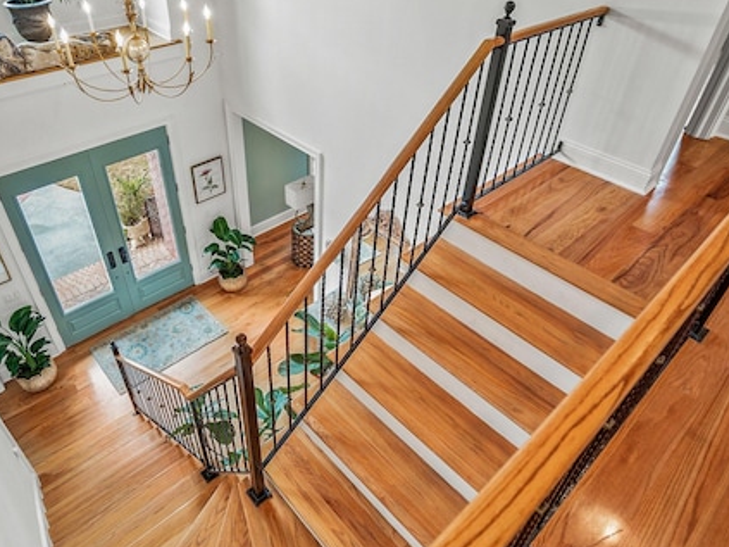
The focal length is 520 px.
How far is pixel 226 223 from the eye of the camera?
21.2ft

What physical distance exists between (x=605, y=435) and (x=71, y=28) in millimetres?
6080

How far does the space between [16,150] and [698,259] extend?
5.21 metres

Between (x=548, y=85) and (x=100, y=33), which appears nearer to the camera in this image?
(x=548, y=85)

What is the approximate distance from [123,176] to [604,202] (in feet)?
15.3

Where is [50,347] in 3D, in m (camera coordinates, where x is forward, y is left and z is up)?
(5.52, 3.50, -0.83)

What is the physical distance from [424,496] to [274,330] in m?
1.12

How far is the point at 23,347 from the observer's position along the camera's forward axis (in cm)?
486

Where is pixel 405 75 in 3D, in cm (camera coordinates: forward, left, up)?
(396, -30, 151)

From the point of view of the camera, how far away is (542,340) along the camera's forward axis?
2.75 meters

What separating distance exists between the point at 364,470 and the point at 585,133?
8.25ft

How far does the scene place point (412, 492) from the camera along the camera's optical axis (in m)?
2.71

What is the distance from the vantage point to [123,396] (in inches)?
205

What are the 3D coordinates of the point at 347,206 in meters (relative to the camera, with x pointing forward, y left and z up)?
(5.03, 0.19, 0.65)

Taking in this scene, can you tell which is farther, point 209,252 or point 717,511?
point 209,252

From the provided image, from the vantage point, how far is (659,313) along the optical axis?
124 centimetres

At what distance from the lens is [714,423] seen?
2.19 m

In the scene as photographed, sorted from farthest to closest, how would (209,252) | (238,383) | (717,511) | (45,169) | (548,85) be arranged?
(209,252)
(45,169)
(548,85)
(238,383)
(717,511)

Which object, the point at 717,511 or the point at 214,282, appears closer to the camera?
the point at 717,511

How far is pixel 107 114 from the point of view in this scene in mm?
4950

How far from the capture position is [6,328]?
16.5ft

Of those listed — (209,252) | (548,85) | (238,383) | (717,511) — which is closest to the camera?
(717,511)

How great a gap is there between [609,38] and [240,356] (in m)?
2.76
